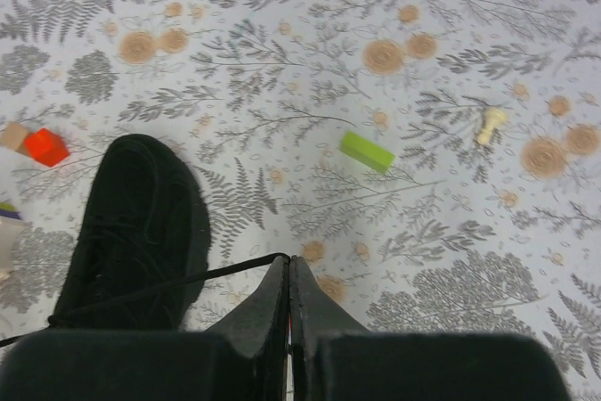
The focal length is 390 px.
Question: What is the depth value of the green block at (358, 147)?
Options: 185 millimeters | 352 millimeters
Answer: 352 millimeters

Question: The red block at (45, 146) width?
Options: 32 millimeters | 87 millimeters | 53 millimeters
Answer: 32 millimeters

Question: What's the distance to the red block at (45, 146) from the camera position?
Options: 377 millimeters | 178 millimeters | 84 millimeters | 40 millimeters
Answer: 377 millimeters

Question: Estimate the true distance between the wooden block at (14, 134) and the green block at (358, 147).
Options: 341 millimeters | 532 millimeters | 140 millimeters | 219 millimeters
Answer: 341 millimeters

